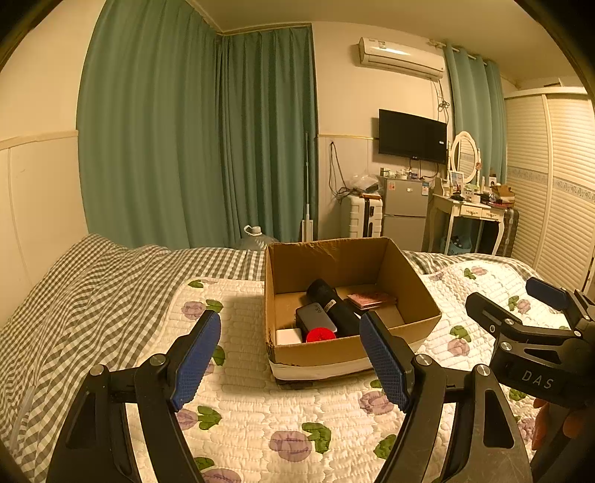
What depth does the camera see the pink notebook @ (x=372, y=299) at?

About 36.6 cm.

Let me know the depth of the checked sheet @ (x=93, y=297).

About 36.2 cm.

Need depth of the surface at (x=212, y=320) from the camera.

About 10.4 cm.

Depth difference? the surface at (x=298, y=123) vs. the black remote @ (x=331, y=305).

About 157.8 cm.

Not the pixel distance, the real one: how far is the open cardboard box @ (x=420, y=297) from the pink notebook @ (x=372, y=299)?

About 9.4 cm.

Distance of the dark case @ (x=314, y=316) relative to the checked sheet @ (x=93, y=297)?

About 46.9 cm.

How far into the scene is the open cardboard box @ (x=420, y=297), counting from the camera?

About 28.6 cm.

